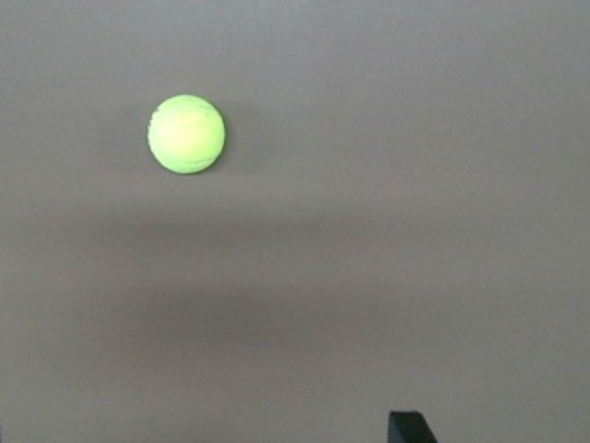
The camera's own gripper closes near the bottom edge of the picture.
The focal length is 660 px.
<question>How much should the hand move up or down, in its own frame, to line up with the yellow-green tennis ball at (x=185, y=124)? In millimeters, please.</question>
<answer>Shift 69 millimeters up.</answer>
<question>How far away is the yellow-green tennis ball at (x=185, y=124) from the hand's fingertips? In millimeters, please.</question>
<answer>Looks like 400 millimeters.</answer>
